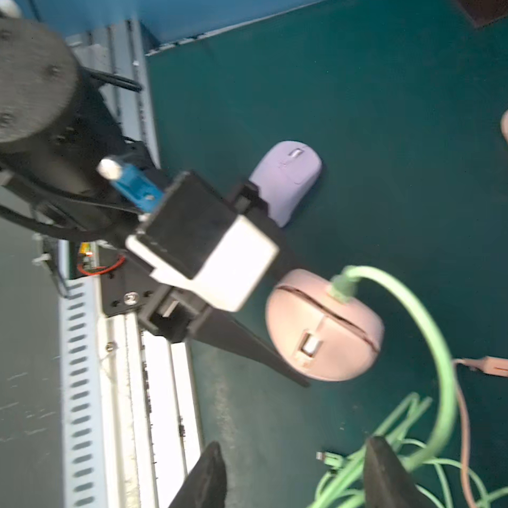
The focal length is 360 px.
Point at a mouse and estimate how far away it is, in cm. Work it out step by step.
Position in the image: (327, 334)
Endpoints: (269, 297), (372, 363)
Apparent size = sqrt((372 - 269)**2 + (363 - 297)**2) = 122 px
True size ~ 6.3 cm
Depth = focal length * true size / apparent size = 360 * 6.3 / 122 = 18.6 cm
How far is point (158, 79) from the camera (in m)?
0.508
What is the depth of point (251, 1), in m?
0.549
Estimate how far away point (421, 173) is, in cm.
41.8
